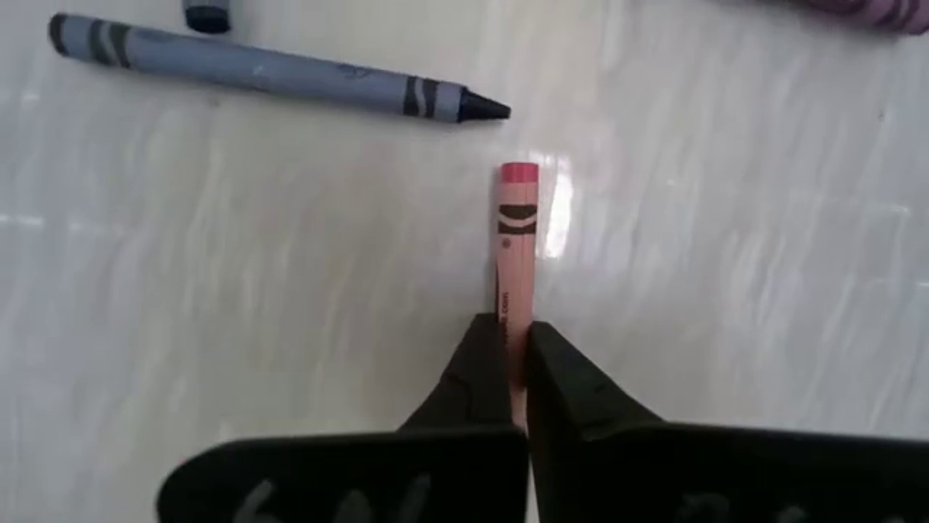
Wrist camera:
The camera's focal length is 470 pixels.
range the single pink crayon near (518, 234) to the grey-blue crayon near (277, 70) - 0.054 m
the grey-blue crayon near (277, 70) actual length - 0.080 m
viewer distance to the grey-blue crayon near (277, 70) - 0.083 m
